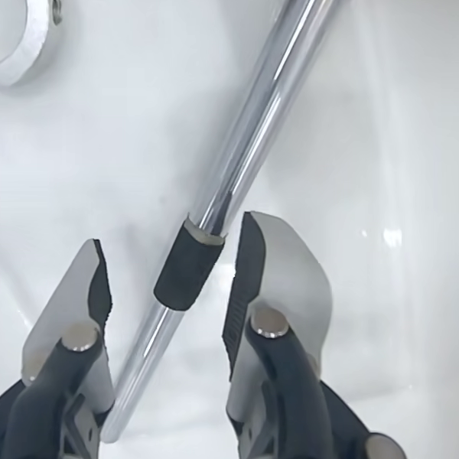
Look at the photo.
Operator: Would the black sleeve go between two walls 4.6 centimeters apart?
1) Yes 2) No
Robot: 1)
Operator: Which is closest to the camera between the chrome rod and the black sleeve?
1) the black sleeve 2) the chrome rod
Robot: 2)
